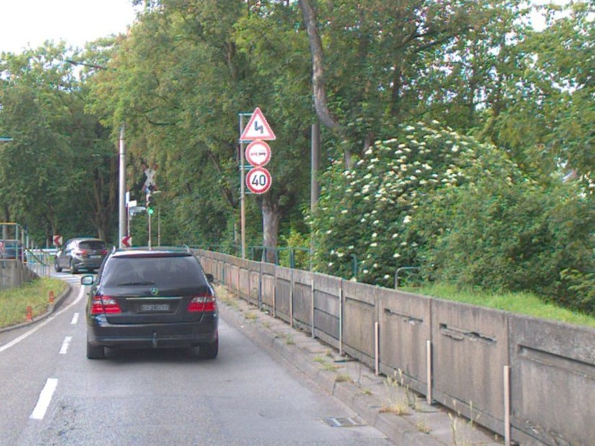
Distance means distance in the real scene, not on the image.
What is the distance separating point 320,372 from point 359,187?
14926mm

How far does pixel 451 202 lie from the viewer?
26.8m

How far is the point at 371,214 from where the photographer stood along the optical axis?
91.2 ft

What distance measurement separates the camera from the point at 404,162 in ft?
93.0

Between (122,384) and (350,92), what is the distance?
54.7ft

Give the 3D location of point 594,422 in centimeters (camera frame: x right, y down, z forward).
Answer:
(173, 111, 700)

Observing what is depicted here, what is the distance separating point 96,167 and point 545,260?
57.9 metres

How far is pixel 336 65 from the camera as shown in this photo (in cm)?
2816

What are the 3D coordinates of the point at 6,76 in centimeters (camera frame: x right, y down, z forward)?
(-1819, -877, 7125)

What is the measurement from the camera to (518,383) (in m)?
8.28

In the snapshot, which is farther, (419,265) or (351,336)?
(419,265)

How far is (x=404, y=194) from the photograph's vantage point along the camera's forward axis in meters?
27.2

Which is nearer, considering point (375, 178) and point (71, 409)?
point (71, 409)

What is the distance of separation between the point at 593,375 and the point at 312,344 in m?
9.23

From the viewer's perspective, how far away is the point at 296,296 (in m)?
18.6

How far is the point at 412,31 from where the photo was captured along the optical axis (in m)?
27.6

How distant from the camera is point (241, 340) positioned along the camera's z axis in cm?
1815

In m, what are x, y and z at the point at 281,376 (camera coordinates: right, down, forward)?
(-0.20, 1.70, 13.51)

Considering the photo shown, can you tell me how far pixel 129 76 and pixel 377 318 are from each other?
129 ft

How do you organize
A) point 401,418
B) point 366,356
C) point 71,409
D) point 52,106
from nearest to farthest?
point 401,418 < point 71,409 < point 366,356 < point 52,106

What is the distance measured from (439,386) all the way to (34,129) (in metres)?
58.3

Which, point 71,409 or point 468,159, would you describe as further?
point 468,159

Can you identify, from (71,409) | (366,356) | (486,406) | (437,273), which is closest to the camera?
(486,406)
